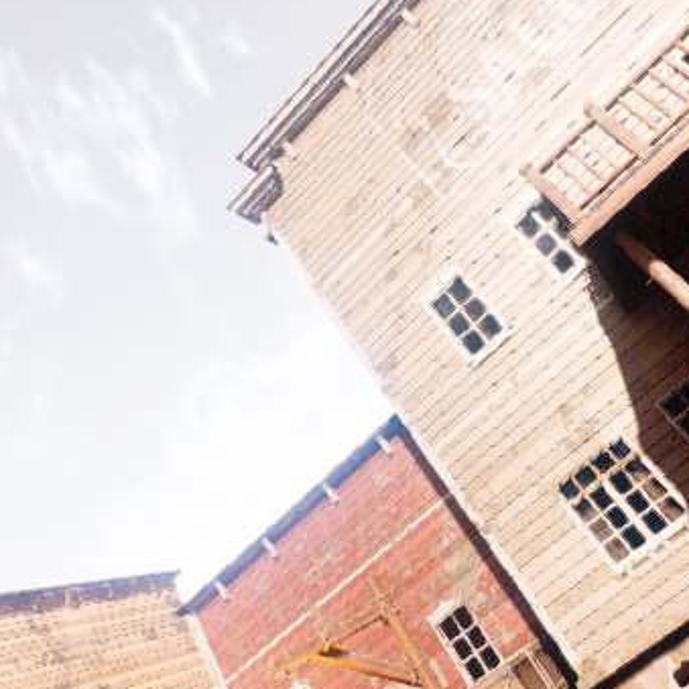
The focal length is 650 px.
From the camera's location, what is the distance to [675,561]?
8720mm

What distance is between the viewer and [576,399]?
9898 mm

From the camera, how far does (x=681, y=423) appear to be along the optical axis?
916 centimetres

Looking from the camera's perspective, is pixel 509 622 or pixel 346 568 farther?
pixel 346 568

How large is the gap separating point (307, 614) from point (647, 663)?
322 inches

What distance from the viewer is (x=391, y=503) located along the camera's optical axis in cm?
1441

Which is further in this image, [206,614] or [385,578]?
[206,614]

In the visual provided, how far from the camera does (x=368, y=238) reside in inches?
496

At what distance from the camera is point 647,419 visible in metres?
9.27

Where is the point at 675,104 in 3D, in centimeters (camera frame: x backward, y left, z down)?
(-995, -527, -380)

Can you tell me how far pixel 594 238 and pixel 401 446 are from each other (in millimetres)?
8390

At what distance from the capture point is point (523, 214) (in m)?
11.0

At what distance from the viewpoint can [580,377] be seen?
9924 mm

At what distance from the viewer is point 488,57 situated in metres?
12.0

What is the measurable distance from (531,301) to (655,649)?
5.41m

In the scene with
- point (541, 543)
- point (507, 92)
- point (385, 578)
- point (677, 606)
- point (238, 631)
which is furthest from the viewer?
point (238, 631)

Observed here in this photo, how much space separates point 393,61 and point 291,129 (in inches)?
101

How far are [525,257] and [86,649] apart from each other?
18.4 m

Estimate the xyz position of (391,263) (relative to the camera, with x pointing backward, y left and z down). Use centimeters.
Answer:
(-1222, -93, -153)

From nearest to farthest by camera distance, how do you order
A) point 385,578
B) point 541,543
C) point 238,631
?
point 541,543
point 385,578
point 238,631

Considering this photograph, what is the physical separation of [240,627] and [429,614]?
5079 mm

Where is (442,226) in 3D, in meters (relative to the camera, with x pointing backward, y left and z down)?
(-11.79, -1.83, -2.16)
